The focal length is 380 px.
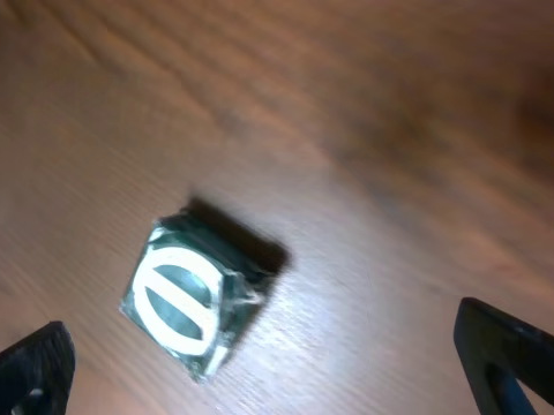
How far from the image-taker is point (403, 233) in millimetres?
166

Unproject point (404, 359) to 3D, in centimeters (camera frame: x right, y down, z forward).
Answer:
(5.7, 6.9, 17.3)

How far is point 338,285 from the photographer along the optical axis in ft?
0.586

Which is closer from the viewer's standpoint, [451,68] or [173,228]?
[451,68]

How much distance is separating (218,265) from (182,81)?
9.7 centimetres

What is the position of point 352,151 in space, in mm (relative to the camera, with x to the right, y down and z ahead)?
(33, -25, 168)

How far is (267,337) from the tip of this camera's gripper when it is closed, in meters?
0.105

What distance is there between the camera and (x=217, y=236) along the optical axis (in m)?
0.191

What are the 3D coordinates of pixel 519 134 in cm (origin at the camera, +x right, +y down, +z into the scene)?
(9.2, -2.8, 14.7)

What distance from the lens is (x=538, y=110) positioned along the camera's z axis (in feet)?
0.473

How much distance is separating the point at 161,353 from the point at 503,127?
0.209m

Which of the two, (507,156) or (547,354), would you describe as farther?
(507,156)

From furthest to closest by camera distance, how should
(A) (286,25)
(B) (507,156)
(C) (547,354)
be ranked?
(A) (286,25), (B) (507,156), (C) (547,354)

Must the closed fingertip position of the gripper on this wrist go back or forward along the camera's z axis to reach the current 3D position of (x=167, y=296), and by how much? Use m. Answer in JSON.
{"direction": "forward", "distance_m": 0.081}

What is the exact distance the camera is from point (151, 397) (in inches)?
8.97

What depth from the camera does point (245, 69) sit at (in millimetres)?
179

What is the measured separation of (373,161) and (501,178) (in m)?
0.049

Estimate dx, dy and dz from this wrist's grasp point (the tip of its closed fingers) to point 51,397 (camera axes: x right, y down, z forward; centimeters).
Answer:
(-4.5, 0.9, -1.3)

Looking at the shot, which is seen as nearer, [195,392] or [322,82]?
[322,82]

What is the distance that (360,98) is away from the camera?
164 millimetres

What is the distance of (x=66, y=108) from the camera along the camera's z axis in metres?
0.220

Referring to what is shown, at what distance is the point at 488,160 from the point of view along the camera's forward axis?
0.152m

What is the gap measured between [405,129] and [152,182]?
133 millimetres

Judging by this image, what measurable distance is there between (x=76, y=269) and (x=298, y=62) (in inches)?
7.36

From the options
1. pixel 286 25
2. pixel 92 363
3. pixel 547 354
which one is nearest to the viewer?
pixel 547 354

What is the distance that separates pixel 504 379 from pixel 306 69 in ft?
0.449

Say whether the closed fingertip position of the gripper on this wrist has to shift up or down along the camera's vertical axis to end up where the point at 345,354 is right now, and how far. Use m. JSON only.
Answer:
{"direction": "down", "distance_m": 0.036}
